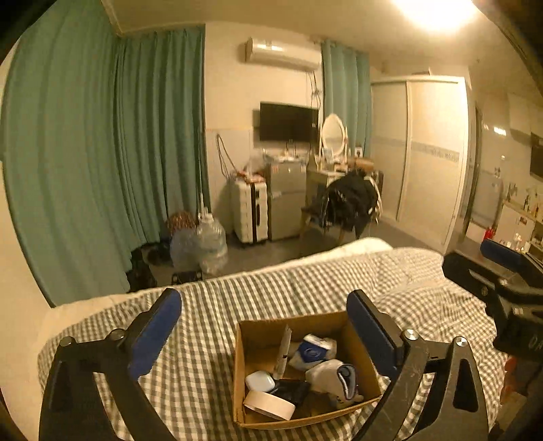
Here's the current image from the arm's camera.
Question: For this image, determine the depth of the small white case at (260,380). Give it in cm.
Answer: The depth is 31.2 cm.

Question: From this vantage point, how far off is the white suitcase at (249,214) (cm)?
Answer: The camera is 192.2 cm from the white suitcase at (249,214).

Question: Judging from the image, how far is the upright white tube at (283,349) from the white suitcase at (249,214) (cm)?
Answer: I'd say 164.9 cm.

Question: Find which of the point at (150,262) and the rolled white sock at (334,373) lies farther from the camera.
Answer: Farther: the point at (150,262)

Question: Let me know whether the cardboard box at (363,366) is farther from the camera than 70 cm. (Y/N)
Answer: N

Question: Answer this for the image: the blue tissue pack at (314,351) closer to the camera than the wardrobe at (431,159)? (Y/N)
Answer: Y

